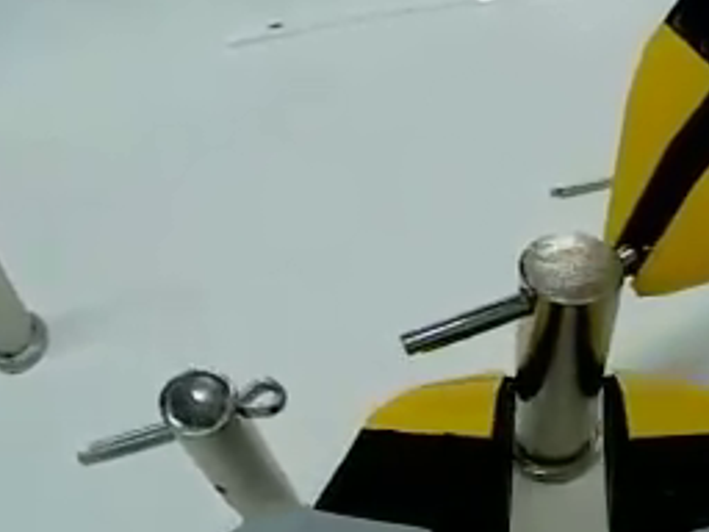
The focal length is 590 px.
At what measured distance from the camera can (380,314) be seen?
18.6cm

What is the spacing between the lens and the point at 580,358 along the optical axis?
0.108 m

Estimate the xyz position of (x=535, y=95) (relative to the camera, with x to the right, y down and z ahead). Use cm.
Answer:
(9.3, -8.8, 28.2)

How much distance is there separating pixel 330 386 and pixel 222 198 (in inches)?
4.20

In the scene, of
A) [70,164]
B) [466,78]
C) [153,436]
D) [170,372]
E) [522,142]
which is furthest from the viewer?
[466,78]

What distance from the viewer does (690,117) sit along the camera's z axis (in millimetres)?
88

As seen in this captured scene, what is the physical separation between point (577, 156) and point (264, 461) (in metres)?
0.195

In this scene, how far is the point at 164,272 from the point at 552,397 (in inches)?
5.77

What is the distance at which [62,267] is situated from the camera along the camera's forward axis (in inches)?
8.54

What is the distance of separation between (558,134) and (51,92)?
0.321 metres

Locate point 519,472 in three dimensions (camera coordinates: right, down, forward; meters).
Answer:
(0.037, 0.054, 0.139)

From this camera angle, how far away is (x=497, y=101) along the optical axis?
0.924 ft

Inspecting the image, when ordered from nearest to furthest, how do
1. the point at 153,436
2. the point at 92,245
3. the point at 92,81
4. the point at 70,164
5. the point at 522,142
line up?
the point at 153,436 → the point at 92,245 → the point at 522,142 → the point at 70,164 → the point at 92,81

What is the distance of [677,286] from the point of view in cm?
9.7

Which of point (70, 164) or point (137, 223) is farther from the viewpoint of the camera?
point (70, 164)

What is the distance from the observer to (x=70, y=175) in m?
0.266

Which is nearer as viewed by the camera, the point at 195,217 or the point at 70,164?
the point at 195,217

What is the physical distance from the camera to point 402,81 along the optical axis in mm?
308

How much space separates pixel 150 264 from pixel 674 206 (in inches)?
7.13

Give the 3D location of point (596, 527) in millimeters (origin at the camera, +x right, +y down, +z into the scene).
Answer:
(51, 66, 122)

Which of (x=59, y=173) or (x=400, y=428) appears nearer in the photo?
(x=400, y=428)

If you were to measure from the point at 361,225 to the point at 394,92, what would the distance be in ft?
0.365

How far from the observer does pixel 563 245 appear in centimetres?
10.8
